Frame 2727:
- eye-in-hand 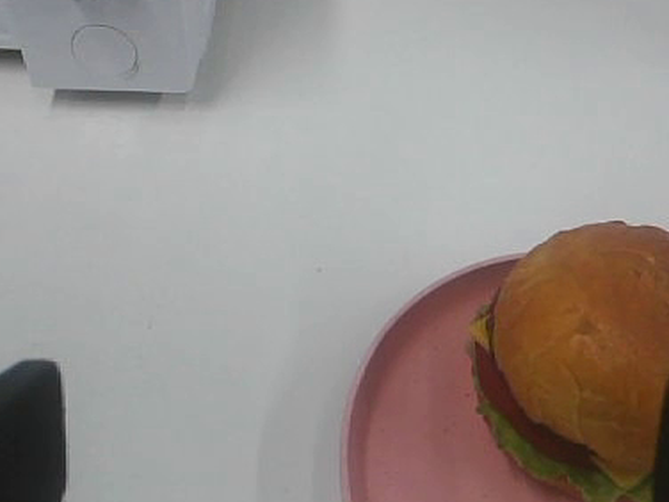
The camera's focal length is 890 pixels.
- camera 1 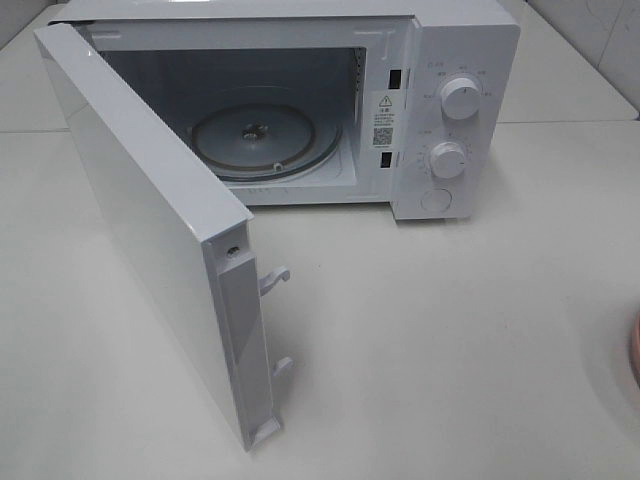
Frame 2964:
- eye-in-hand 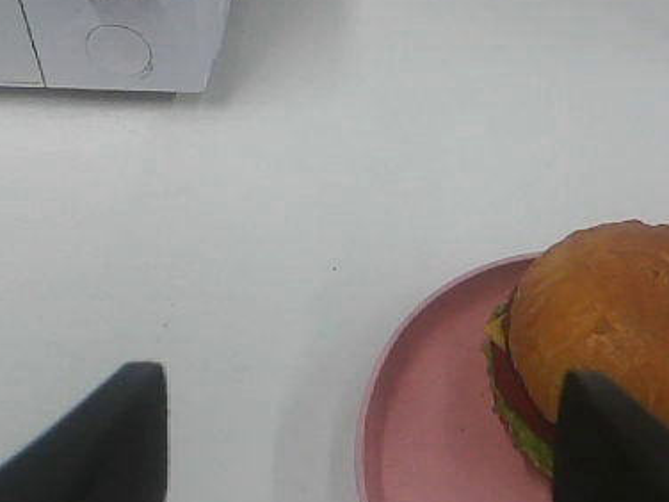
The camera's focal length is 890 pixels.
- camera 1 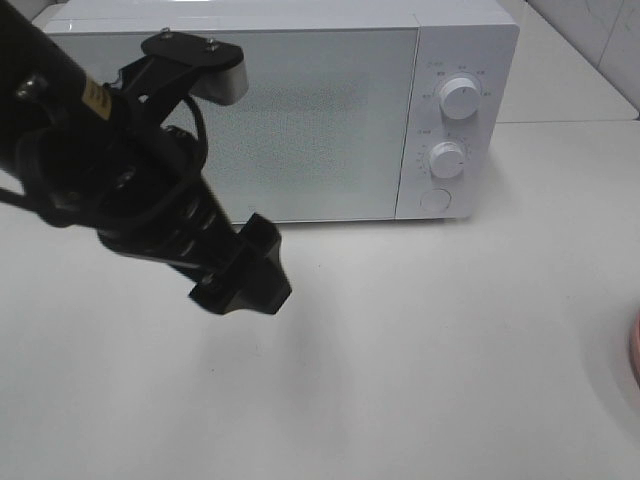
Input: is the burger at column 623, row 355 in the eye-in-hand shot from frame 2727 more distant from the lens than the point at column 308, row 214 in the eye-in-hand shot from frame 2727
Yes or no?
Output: No
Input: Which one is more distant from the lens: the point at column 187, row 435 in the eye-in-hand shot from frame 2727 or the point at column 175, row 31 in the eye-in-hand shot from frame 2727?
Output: The point at column 175, row 31 in the eye-in-hand shot from frame 2727
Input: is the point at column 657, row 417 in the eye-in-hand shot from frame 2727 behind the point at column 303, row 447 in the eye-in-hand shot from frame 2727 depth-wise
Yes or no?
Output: No
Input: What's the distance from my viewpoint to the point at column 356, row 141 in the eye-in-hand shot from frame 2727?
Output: 0.496 meters
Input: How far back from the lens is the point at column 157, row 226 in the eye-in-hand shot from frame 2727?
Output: 0.457 meters
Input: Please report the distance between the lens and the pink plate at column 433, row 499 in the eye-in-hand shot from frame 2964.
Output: 0.346 meters
